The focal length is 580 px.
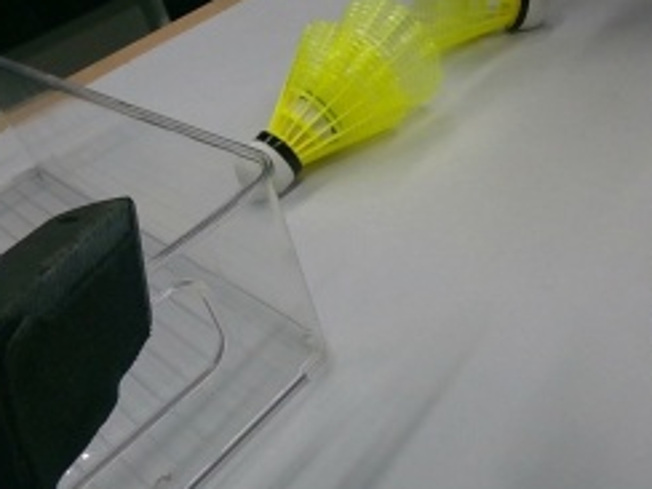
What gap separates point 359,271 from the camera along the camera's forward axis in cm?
22.9

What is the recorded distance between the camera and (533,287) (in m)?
0.202

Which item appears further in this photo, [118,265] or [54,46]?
[54,46]

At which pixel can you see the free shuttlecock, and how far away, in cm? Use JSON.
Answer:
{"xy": [356, 78], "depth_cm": 27.3}

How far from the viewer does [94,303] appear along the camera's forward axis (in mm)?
82

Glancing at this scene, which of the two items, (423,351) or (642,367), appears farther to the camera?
(423,351)

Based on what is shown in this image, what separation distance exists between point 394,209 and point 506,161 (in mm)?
59

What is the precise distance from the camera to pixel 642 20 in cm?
34.8

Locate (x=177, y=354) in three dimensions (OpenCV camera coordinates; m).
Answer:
(-0.051, 0.038, 0.205)

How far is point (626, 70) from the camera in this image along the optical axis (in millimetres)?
303

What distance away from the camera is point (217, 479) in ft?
0.569

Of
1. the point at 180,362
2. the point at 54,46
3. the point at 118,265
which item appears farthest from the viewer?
the point at 54,46

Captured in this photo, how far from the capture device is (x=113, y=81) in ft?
1.483

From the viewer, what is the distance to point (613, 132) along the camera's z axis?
0.860ft

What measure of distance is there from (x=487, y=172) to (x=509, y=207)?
1.08 inches

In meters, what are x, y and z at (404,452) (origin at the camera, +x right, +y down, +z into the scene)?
(0.023, 0.060, 0.166)

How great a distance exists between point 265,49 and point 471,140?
0.709ft

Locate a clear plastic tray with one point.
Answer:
(249, 158)

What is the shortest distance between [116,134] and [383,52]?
128 millimetres
